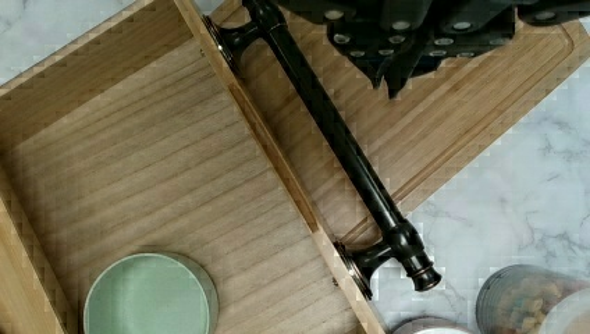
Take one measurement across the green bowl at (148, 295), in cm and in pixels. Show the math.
Real size ≈ 10.9 cm
Opposite edges: (88, 292), (216, 292)
Apparent size = 216 − 88 = 128 px
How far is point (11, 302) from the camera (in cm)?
36.1
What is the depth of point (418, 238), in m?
0.355
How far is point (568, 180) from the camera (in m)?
0.431
